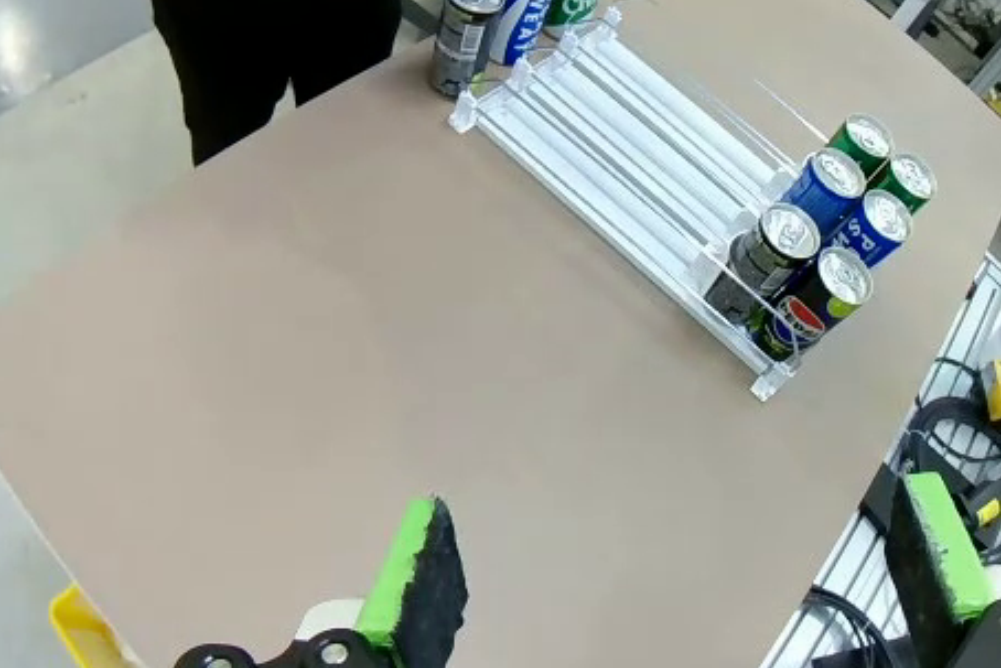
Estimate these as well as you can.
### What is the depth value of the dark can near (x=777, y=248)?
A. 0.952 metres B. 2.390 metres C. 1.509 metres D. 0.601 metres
D

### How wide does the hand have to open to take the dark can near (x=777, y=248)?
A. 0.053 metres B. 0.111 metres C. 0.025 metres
A

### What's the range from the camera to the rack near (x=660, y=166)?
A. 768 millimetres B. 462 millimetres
A

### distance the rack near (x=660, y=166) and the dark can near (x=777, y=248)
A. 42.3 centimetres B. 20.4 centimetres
B

